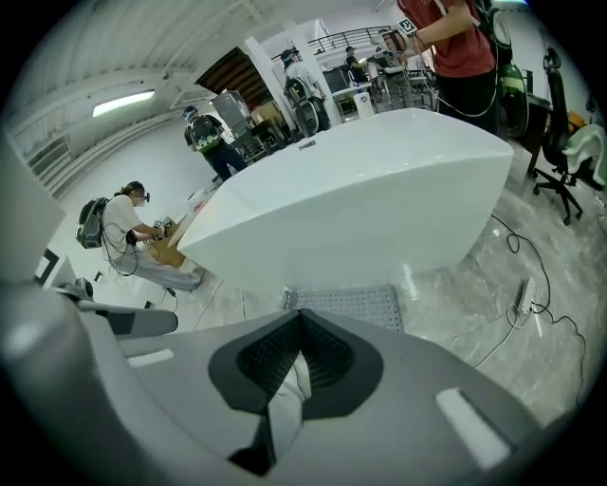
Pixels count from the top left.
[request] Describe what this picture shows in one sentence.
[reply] A fisheye view from a gripper shows a large glossy white tub-like object on a grey floor, with several people wearing backpacks, an office chair and cables in a bright workshop-like room.
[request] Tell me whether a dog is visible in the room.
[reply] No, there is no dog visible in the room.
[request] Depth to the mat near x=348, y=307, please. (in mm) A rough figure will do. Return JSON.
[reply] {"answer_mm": 643}
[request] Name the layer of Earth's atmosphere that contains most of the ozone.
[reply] Most of the ozone is in the stratosphere.
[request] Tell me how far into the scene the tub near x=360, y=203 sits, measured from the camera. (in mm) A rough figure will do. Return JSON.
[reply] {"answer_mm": 332}
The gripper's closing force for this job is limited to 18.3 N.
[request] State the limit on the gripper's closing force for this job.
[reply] The closing force is limited to 18.3 N.
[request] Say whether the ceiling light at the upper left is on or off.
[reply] The ceiling light is on.
